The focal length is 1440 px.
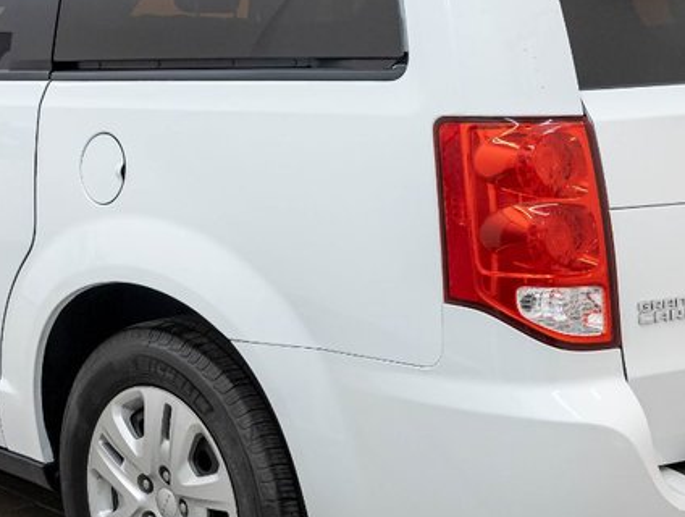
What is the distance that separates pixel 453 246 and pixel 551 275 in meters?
0.15

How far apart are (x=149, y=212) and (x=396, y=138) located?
0.58 metres

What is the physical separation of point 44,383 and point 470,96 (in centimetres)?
117

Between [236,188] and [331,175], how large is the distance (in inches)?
8.4

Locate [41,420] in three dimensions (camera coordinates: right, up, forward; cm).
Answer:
(-60, -32, 284)

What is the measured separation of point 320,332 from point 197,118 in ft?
1.49

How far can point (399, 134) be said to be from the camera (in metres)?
2.15

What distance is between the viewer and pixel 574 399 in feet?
6.60

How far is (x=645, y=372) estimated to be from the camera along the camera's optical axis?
2055 millimetres

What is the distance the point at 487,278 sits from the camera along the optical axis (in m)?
2.06

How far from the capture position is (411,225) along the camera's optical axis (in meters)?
2.13

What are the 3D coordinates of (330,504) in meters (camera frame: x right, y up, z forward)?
(-0.02, -0.39, 2.28)

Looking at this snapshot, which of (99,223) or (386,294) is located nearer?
(386,294)

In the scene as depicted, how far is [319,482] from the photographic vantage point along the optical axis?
2290 millimetres

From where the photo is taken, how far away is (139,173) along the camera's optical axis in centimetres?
254

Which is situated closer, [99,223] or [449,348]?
[449,348]

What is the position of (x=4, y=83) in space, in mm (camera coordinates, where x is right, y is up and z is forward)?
(-678, 351, 2847)

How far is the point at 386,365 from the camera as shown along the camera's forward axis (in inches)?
85.4

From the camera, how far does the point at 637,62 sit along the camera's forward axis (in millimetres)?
2170

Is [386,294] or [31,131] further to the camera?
[31,131]

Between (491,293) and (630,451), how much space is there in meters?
0.29
